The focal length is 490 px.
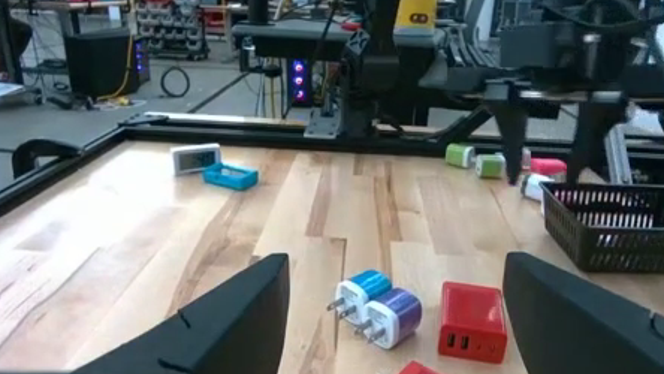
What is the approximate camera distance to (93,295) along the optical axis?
0.376 metres

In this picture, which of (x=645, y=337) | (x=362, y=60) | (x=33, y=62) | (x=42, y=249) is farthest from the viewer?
(x=33, y=62)

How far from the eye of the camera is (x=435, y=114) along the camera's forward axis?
103.1cm

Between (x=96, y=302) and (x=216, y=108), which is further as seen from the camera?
(x=216, y=108)

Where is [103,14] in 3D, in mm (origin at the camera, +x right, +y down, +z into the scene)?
(-1811, -1376, 3917)

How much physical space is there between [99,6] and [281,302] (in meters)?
4.173

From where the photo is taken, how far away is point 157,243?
0.459 m

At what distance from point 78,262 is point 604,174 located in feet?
2.233

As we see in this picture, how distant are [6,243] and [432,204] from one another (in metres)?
0.431

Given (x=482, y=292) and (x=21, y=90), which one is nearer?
(x=482, y=292)

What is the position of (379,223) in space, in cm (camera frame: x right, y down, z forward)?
(5.1, 3.9, 51.7)

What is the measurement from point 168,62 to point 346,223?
13.436ft

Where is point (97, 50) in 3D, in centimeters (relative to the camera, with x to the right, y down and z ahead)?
(-165.1, -96.8, 348.4)

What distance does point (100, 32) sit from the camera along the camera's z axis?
350.3 centimetres

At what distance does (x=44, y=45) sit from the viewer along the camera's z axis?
149.84 inches

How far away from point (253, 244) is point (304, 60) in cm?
71.8

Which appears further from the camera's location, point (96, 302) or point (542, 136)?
point (542, 136)

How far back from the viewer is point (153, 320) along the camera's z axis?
0.353 metres

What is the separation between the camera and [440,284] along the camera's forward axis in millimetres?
412

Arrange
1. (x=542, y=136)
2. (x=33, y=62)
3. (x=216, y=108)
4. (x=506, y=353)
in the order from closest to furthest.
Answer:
(x=506, y=353)
(x=542, y=136)
(x=216, y=108)
(x=33, y=62)

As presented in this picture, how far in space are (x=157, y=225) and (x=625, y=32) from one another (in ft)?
1.435

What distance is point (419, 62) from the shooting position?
1.012 meters

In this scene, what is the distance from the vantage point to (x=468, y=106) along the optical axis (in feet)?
3.266
